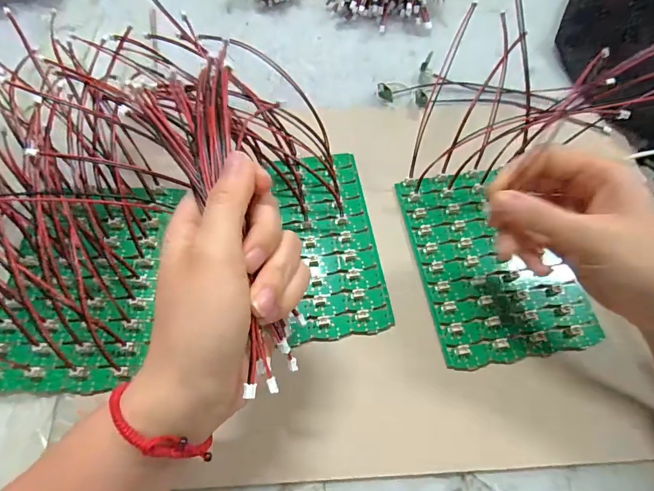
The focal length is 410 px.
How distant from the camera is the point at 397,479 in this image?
0.272 m

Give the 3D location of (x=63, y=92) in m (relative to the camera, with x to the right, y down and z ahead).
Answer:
(-0.203, -0.118, 0.314)

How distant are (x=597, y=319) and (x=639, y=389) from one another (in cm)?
5.4

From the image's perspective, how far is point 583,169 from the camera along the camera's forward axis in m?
0.246

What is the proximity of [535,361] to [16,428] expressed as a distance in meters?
0.378

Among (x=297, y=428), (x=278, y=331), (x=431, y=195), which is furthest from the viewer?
(x=431, y=195)

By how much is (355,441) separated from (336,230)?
163mm

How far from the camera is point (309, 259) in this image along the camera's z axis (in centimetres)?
33.1

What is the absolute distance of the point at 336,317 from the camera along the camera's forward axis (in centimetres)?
31.2

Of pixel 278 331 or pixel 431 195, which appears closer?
pixel 278 331

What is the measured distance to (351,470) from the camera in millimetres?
273

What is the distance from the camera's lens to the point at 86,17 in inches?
17.50

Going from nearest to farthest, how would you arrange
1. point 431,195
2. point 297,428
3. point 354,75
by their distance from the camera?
point 297,428
point 431,195
point 354,75

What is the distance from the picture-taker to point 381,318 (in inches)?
12.34

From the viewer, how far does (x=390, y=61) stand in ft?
1.459

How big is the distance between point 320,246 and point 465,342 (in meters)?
0.136

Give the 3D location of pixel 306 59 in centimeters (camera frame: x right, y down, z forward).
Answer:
(-2.2, -20.3, 44.6)

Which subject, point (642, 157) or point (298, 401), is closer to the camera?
point (298, 401)

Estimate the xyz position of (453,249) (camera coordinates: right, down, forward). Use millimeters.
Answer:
(107, 3, 343)

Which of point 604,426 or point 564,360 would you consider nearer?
point 604,426

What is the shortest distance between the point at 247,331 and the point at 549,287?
25.4 cm

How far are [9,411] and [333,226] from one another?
0.878ft

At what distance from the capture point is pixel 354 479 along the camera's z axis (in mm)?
270
